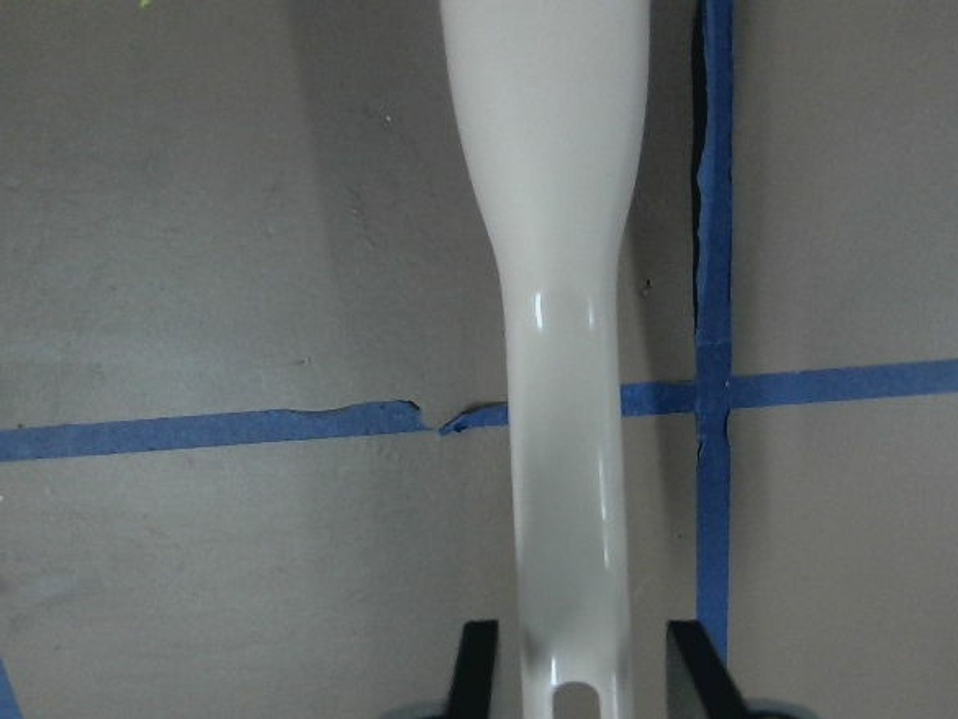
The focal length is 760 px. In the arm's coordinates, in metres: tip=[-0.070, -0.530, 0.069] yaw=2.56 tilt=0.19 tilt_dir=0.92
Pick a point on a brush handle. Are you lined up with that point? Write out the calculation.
Brush handle: pixel (547, 72)
Where the gripper would land: (585, 672)
Error right in the picture: about -0.006 m
Error up in the picture: about 0.119 m
Picture right, in the arm's axes = (cos(yaw), sin(yaw)) = (cos(2.56), sin(2.56)) = (-0.836, 0.549)
Picture up, in the arm's axes = (-sin(yaw), cos(yaw)) = (-0.549, -0.836)
Move = error right * picture right + error up * picture up = -0.006 * (-0.836, 0.549) + 0.119 * (-0.549, -0.836) = (-0.060, -0.103) m
Target = tip + move = (-0.070, -0.530) + (-0.060, -0.103) = (-0.130, -0.633) m
Length of the move = sqrt((-0.060)^2 + (-0.103)^2) = 0.119 m
Lined up (within 0.02 m)? 0.119 >= 0.02, so no
